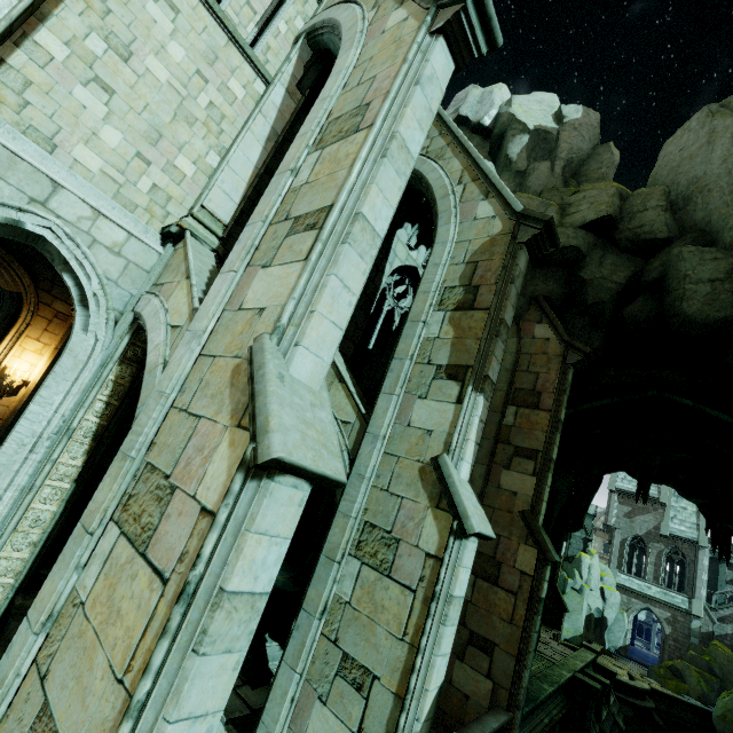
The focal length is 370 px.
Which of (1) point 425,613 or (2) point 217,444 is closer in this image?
(2) point 217,444

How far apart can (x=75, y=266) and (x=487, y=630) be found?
41.8 ft

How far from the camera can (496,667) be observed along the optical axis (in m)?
9.49

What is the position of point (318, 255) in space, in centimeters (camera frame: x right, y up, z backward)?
(-51, 118, -391)

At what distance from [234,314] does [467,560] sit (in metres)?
5.21

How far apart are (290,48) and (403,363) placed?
9.02m

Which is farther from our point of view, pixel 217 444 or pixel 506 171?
pixel 506 171

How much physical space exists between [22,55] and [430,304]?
839 centimetres

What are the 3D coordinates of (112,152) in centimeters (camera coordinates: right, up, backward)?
(-487, 410, -704)

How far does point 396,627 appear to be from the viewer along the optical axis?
5.80 m

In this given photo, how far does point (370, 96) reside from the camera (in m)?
5.09

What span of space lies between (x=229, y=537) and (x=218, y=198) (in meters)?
7.60

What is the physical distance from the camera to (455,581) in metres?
5.73

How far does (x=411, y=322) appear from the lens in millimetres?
8508

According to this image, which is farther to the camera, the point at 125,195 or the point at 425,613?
the point at 125,195

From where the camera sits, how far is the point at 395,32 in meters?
5.68

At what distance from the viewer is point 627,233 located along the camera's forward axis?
510 inches

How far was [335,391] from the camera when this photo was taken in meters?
9.12

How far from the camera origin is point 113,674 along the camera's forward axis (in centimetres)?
282

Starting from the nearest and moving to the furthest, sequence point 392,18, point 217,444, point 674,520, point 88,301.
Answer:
point 217,444 → point 392,18 → point 88,301 → point 674,520

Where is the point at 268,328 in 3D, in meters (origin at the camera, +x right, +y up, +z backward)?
(-1.02, 0.40, -3.83)

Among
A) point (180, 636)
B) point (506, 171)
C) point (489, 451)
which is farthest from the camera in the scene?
point (506, 171)

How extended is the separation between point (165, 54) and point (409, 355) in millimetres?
8052
